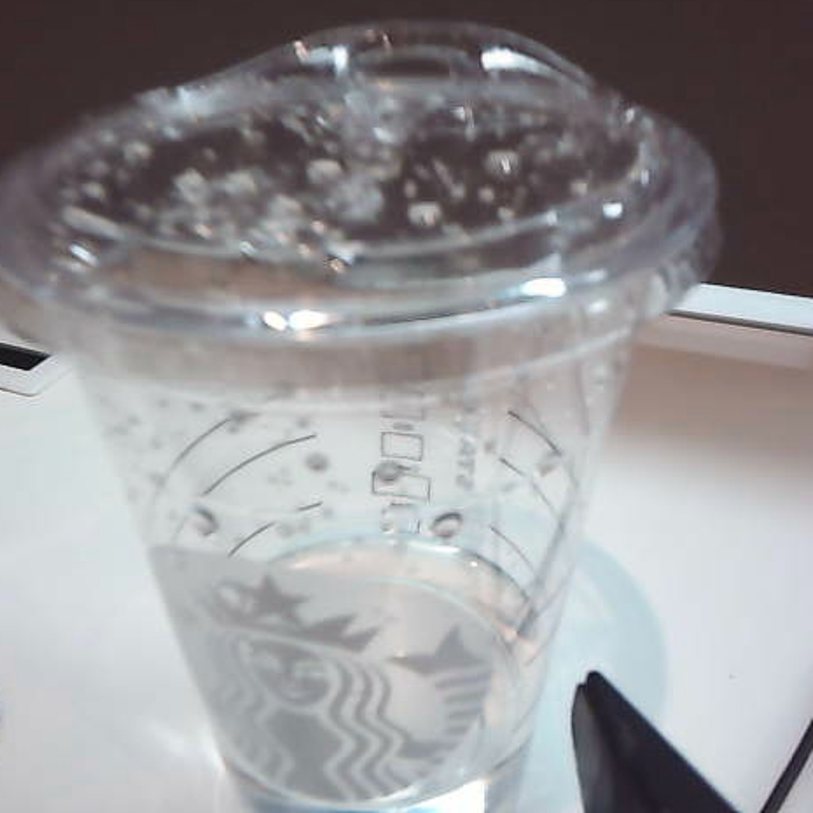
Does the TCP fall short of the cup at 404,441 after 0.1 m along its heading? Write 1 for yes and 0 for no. 1
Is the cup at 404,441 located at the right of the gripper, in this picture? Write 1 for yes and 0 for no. 1
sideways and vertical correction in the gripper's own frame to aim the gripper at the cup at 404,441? right: 0.021 m and down: 0.086 m
